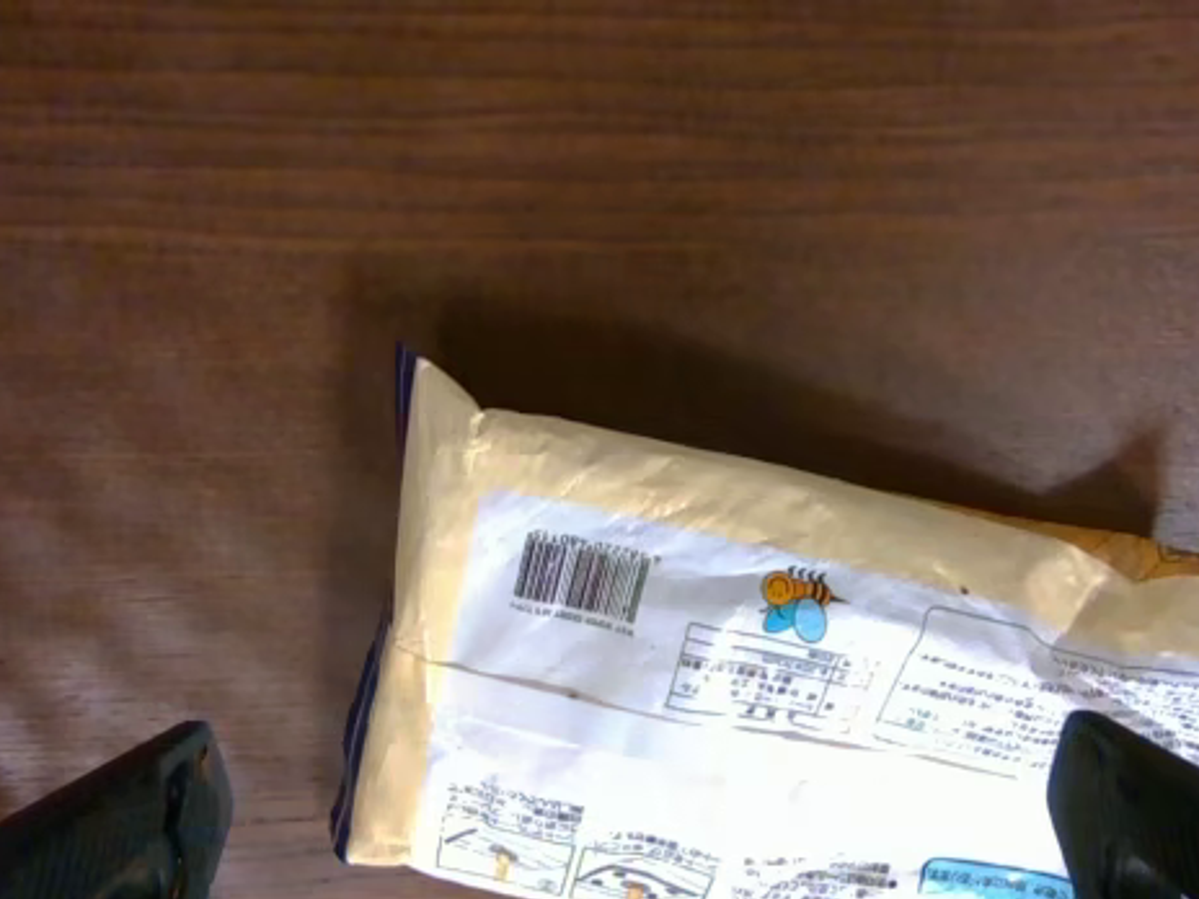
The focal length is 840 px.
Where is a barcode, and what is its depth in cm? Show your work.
Position in the image: (577, 572)
Opposite edges: (520, 561), (641, 588)
Size in pixels = √((641 − 520)² + (588 − 561)²) = 124 px
Actual size ≈ 2.4 cm
Distance from the camera = focal length × actual size ÷ size in pixels = 840 × 2.4 ÷ 124 = 16.3 cm
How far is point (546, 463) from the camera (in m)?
0.159
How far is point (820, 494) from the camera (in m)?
0.168
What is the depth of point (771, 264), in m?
0.183
